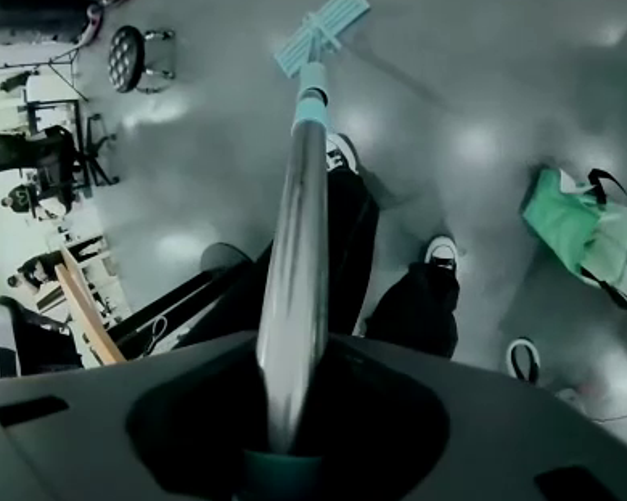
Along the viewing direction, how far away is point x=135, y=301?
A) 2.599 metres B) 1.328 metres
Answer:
A) 2.599 metres
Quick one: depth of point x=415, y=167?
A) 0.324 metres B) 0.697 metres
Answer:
B) 0.697 metres
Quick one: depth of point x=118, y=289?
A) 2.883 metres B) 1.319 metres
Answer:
A) 2.883 metres
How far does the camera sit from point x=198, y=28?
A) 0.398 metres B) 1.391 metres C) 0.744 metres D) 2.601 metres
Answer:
C) 0.744 metres
